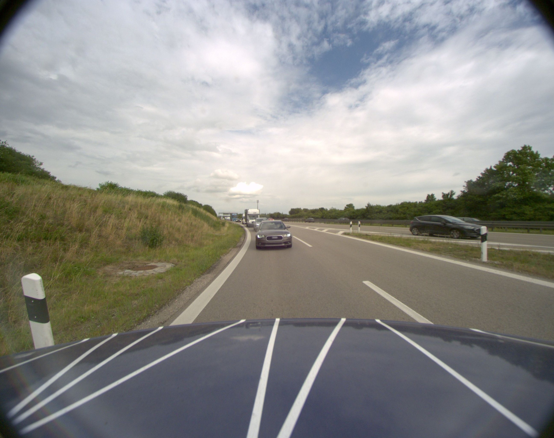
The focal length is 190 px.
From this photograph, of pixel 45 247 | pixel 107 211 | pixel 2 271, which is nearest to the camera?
pixel 2 271

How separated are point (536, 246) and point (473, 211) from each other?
106 feet

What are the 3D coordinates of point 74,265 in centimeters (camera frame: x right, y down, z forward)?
(-618, 133, 590)

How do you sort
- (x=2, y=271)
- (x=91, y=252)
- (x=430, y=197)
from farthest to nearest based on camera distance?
1. (x=430, y=197)
2. (x=91, y=252)
3. (x=2, y=271)

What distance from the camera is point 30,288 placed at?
4402 mm

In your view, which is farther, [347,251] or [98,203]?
[98,203]

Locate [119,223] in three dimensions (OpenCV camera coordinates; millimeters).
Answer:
(-8536, 102, 10452)

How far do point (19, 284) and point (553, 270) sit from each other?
1339 cm

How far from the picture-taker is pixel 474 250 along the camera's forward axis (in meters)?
7.75

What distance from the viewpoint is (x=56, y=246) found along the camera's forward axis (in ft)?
20.6

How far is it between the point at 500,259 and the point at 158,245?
13925 millimetres

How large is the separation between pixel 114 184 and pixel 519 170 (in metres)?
66.7

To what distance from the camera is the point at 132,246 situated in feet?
30.2

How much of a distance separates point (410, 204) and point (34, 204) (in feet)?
187

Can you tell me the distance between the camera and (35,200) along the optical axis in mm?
7629

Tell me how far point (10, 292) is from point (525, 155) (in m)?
50.8

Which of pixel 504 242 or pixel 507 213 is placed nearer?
pixel 504 242

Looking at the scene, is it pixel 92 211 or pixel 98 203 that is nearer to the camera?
pixel 92 211

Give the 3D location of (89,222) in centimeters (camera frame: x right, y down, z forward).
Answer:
(-834, 4, 860)

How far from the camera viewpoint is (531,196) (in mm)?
29620

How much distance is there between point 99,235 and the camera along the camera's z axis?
8.31 m

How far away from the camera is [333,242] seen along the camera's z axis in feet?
41.2

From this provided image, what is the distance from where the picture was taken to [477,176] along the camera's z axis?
111 feet
